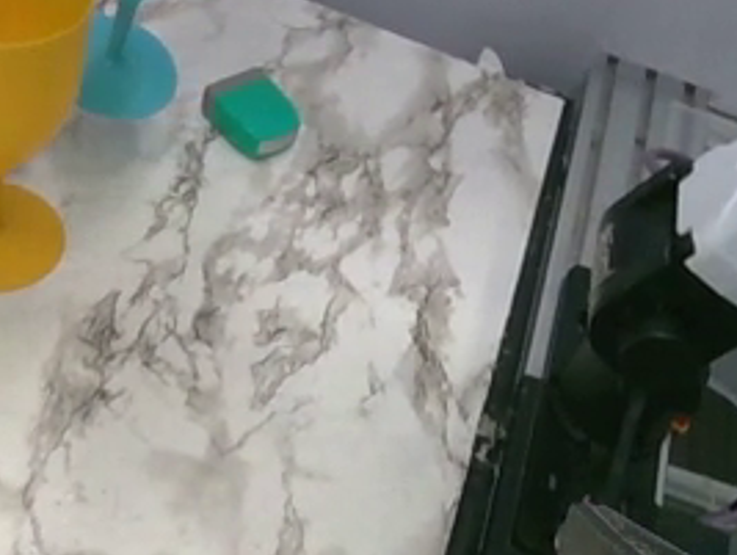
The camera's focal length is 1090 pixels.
Range to the surface at (x=153, y=211)?
A. 61.9 cm
B. 116.7 cm
-> A
Compute the depth of the surface at (x=575, y=125) in camera coordinates.
A. 77.2 cm
B. 35.7 cm
C. 16.5 cm
-> A
Tell me how far into the scene the surface at (x=473, y=92) sits, measured from the camera.
A. 112.2 cm
B. 76.0 cm
C. 51.5 cm
-> B
Estimate the camera's range to the surface at (x=321, y=53).
A. 50.8 cm
B. 74.4 cm
-> B
How far is the surface at (x=266, y=81) from where the picture was taken?
A. 32.9 cm
B. 15.9 cm
C. 68.1 cm
-> C
